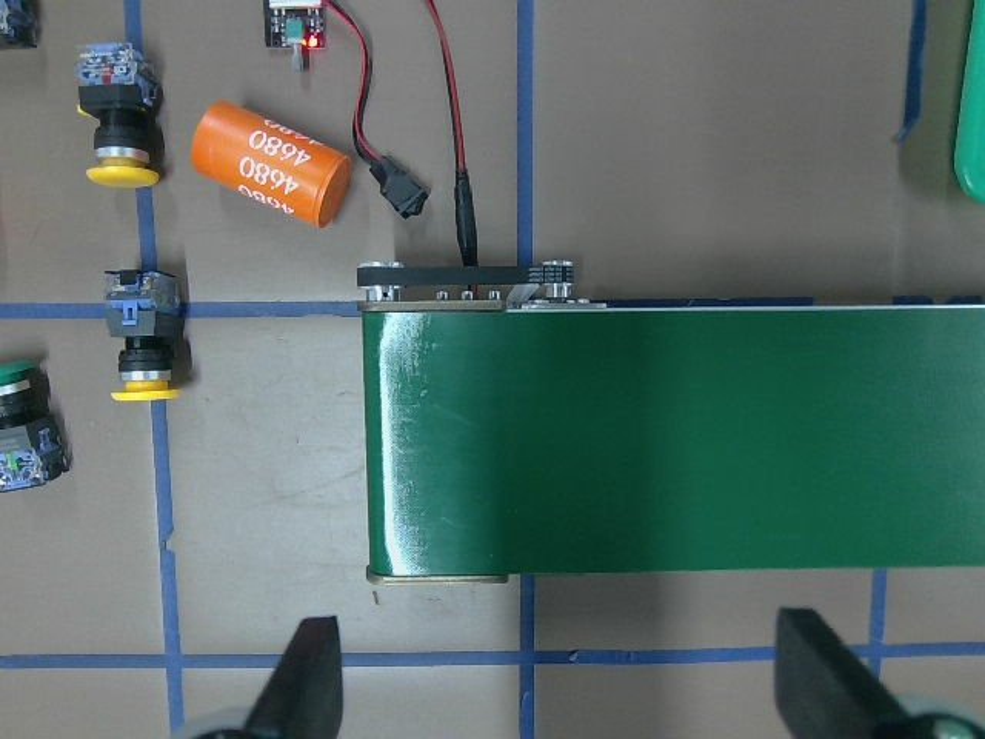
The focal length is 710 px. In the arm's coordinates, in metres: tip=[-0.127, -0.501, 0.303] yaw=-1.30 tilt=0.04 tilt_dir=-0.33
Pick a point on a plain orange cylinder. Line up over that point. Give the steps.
Plain orange cylinder: pixel (243, 150)
Going straight down, the gripper lands at: (512, 443)
Error right in the picture: about -0.148 m
Error up in the picture: about 0.167 m
Picture right, in the arm's axes = (cos(yaw), sin(yaw)) = (cos(-1.30), sin(-1.30)) = (0.267, -0.964)
Picture up, in the arm's axes = (-sin(yaw), cos(yaw)) = (0.964, 0.267)
Move = error right * picture right + error up * picture up = -0.148 * (0.267, -0.964) + 0.167 * (0.964, 0.267) = (0.121, 0.187) m
New position = tip + move = (-0.127, -0.501) + (0.121, 0.187) = (-0.006, -0.314) m
Distance to move = sqrt(0.121^2 + 0.187^2) = 0.223 m
Lined up already (within 0.02 m)? 0.223 >= 0.02, so no
